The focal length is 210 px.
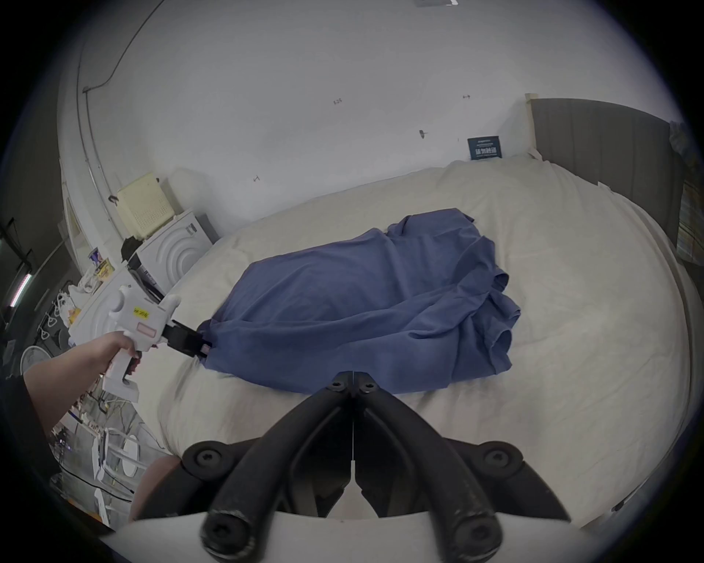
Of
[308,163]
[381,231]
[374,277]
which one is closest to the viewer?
[374,277]

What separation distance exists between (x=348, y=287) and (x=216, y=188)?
1.460 meters

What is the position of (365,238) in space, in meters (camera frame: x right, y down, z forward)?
(0.031, -0.097, 0.453)

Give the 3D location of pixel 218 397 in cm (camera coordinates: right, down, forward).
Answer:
(-22.9, 19.9, 27.5)

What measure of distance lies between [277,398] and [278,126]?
123.2 cm

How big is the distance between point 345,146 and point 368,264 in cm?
85.5

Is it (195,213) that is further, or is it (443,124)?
(195,213)

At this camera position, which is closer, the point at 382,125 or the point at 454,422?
the point at 454,422

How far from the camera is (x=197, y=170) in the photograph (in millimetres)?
1111

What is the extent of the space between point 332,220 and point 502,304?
22.86 inches

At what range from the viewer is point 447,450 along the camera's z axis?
0.045 metres

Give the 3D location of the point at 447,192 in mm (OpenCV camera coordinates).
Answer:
(288, -270, 549)

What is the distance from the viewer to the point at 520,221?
0.326m

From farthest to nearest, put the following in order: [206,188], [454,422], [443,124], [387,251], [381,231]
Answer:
1. [206,188]
2. [443,124]
3. [381,231]
4. [387,251]
5. [454,422]

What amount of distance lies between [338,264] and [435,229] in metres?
0.203

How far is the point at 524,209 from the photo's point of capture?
0.348 metres

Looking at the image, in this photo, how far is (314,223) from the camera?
2.348 ft

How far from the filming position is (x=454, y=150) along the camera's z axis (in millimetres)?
814

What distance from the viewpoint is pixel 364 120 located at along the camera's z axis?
0.816 metres

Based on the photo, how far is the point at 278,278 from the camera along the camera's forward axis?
1.525 ft

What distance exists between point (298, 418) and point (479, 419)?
189mm

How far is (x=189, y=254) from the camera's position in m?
1.165

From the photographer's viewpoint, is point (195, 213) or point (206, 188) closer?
point (206, 188)
